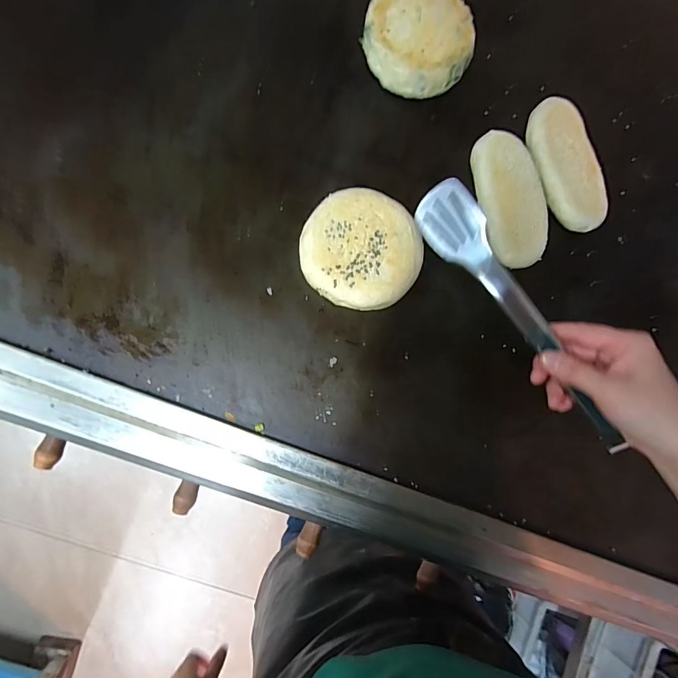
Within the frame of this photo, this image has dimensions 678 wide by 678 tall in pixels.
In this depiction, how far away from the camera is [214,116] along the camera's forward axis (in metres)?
0.418

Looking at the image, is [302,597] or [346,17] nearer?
[346,17]

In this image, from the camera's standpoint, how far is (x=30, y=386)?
0.360 meters

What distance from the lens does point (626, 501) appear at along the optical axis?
1.368 feet

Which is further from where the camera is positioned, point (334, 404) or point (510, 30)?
point (510, 30)

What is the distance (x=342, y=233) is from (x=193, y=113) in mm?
199

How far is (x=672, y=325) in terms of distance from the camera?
46.2 centimetres

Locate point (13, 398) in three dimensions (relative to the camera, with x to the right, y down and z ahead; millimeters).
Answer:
(-297, 56, 361)

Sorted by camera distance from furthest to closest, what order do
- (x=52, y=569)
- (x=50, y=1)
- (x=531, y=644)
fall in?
(x=52, y=569)
(x=531, y=644)
(x=50, y=1)

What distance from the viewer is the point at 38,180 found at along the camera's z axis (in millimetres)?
384

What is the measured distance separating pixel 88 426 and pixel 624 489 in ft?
1.806

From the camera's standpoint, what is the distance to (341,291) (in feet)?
1.266

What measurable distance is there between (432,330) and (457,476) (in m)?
0.155

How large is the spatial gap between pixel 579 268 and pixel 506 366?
145mm

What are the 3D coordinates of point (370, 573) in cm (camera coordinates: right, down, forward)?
(5.5, 41.0, 66.5)

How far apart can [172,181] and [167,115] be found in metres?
0.070

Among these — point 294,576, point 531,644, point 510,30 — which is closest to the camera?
point 510,30

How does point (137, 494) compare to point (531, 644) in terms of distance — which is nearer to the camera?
point (531, 644)

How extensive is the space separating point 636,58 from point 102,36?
61.3cm

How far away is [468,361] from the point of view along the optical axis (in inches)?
16.65

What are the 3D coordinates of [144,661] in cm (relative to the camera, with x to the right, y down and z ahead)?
(-61.7, 102.6, 120.7)

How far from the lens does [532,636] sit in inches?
40.60

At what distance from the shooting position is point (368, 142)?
441mm
